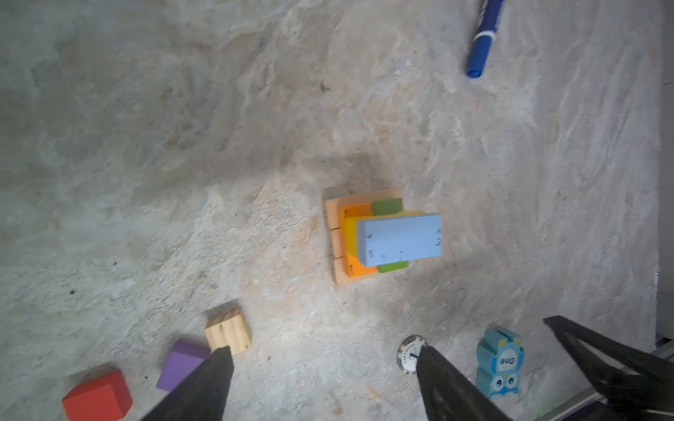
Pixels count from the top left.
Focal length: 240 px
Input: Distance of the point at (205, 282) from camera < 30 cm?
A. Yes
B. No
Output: A
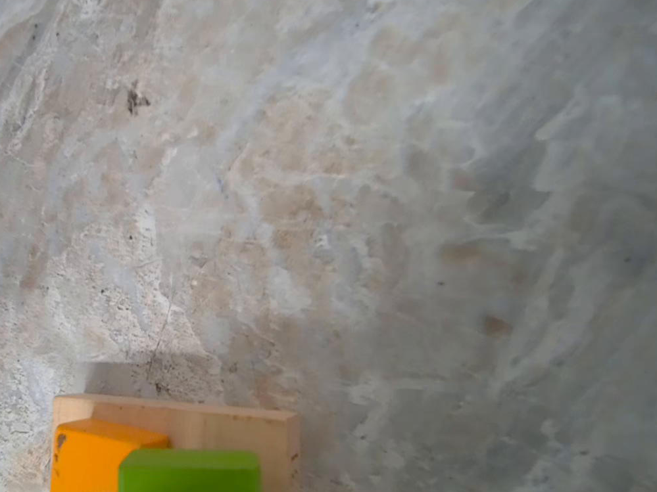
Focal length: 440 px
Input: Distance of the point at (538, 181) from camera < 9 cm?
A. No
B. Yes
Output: A
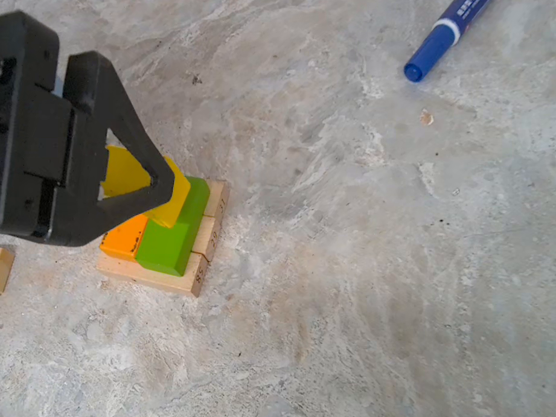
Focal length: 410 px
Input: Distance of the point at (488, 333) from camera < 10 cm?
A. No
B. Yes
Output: A
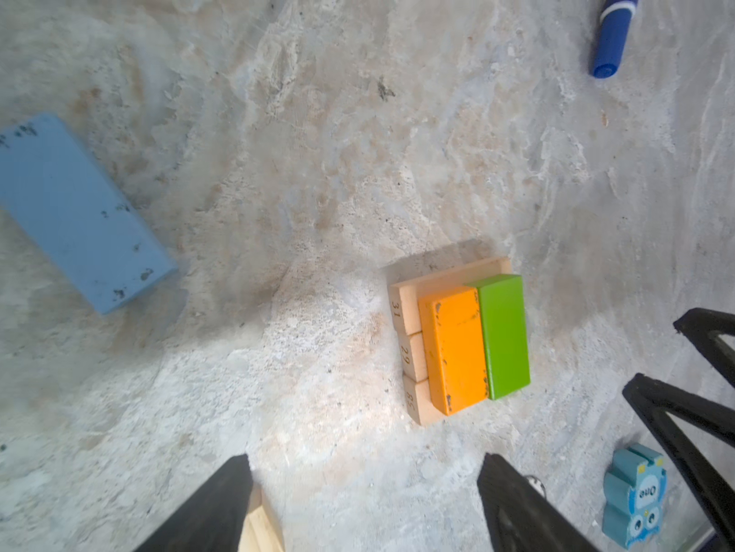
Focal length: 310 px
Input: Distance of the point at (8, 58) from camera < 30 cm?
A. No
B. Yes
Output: B
